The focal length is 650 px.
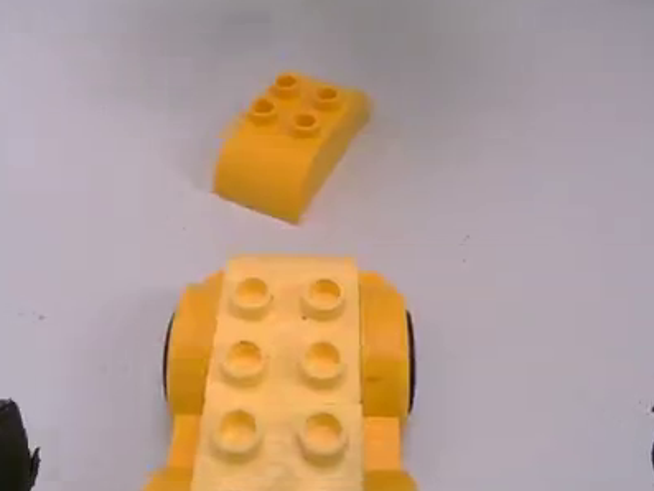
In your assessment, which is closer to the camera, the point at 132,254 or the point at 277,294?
the point at 277,294

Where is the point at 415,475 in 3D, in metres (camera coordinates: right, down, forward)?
(0.022, 0.057, 0.163)

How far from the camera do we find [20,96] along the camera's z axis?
258 millimetres

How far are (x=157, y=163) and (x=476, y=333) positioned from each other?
0.127m

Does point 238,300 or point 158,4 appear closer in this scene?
point 238,300

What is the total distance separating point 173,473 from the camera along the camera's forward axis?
0.133 m

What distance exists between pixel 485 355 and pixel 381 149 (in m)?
0.090

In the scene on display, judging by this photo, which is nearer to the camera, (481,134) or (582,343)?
(582,343)

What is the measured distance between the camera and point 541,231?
0.703 feet

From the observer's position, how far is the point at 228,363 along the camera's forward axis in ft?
0.435

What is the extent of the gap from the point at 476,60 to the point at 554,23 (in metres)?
0.053

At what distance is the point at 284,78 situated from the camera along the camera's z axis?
9.04 inches

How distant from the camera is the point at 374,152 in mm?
238

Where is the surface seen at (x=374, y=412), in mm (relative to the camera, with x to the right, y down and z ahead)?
(11, 38, 148)

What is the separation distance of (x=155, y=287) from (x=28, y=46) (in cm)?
15.2

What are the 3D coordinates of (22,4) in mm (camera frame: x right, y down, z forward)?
(-147, -116, 302)

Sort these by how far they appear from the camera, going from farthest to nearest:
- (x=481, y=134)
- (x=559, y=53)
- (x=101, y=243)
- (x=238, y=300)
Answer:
1. (x=559, y=53)
2. (x=481, y=134)
3. (x=101, y=243)
4. (x=238, y=300)

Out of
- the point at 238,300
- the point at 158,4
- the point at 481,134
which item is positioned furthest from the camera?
the point at 158,4

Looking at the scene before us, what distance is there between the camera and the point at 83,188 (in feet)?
0.738

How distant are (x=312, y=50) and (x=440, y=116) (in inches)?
2.70

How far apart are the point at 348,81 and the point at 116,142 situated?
0.317 ft

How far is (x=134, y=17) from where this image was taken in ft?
0.971

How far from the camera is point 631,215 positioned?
0.219 meters
